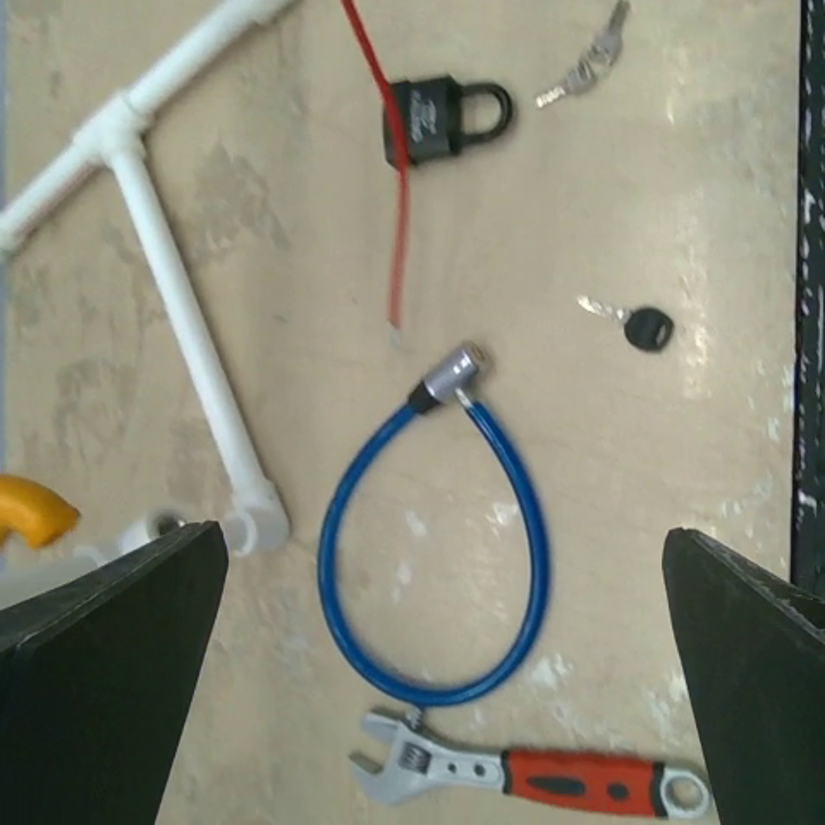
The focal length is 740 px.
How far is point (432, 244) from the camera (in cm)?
52.0
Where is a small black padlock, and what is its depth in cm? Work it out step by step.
Location: (430, 98)
Edges: (404, 123), (511, 99)
Span in the image = √((511 − 404)² + (123 − 99)²) = 110 px
True span ≈ 7.3 cm
Depth = focal length × true span / span in the image = 740 × 7.3 / 110 = 49.1 cm
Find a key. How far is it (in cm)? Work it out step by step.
Location: (643, 322)
Edges: (583, 296), (669, 339)
Span in the image = √((669 − 583)² + (339 − 296)²) = 96 px
True span ≈ 6.2 cm
Depth = focal length × true span / span in the image = 740 × 6.2 / 96 = 47.8 cm
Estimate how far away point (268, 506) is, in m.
0.551
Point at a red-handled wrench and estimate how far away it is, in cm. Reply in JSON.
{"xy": [598, 782], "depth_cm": 46.2}
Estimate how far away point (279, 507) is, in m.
0.559
